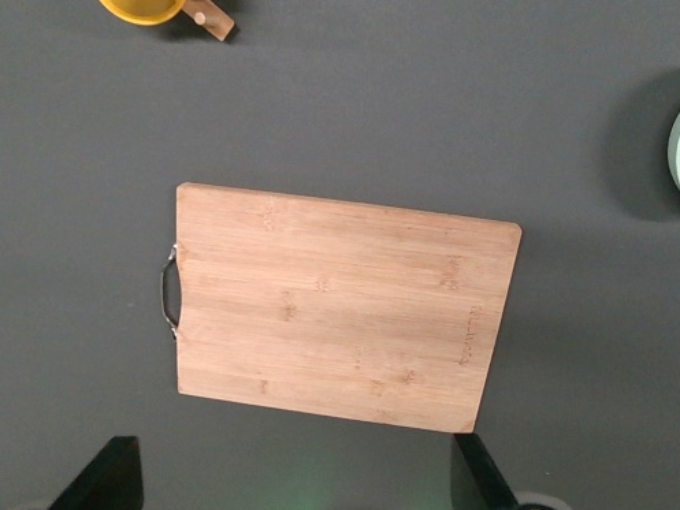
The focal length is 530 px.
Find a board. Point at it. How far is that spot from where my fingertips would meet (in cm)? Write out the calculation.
Where the fingertips would meet: pixel (297, 468), depth ≈ 16.4 cm
Board: pixel (341, 309), depth ≈ 54.0 cm
Forward = object depth - fingertip depth = 54.0 - 16.4 = 37.6 cm
Right of the fingertips ≈ 2.1 cm
Down from the fingertips ≈ -2.0 cm
Straight-line distance = sqrt(forward^2 + right^2 + down^2) = sqrt(37.6^2 + 2.1^2 + (-2.0)^2) = 37.7 cm
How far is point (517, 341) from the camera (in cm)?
54.3
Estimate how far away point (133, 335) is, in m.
0.581
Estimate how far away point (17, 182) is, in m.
0.532
